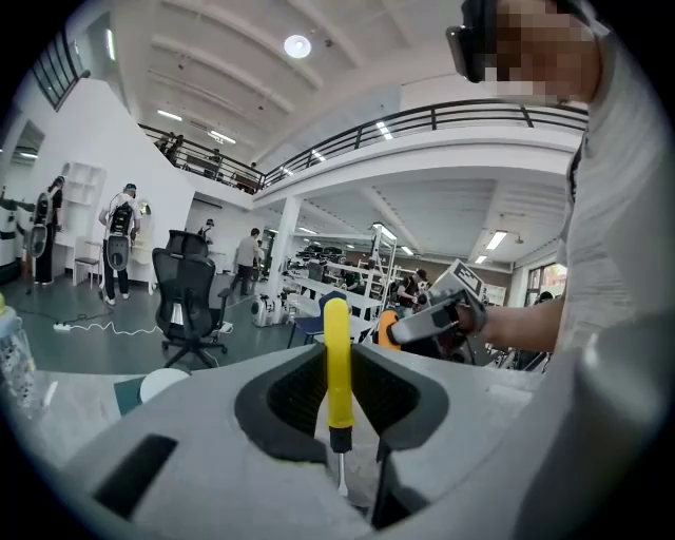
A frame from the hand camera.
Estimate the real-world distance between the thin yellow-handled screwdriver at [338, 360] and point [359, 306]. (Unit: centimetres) 187.0
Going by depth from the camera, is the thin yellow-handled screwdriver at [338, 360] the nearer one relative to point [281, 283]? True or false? true
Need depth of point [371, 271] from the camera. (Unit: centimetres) 186.7
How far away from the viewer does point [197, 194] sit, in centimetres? 362.0
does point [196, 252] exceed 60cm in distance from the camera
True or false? true
